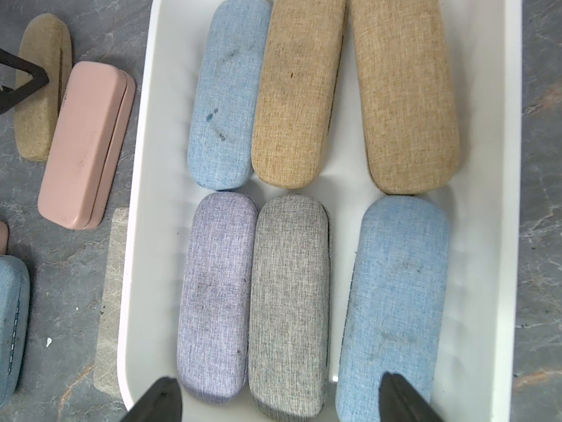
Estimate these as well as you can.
Operator: To place the woven grey case at 290,267 at the smooth pink case at 91,125, which direction across the image would it travel, left or right?
Robot: left
Operator: The smooth pink case at 91,125 is the destination. Which way should the blue case at 219,152 be pushed: left or right?
Robot: left
Operator: Is the smooth pink case at 91,125 wider than 10 centimeters in width? Return a boolean.
Robot: false
Operator: To head to the blue case at 219,152, should the woven grey case at 290,267 move down or up in the image?
Robot: up
Operator: With the smooth pink case at 91,125 as the fixed target, is the woven grey case at 290,267 moved down or up in the image?
Robot: up
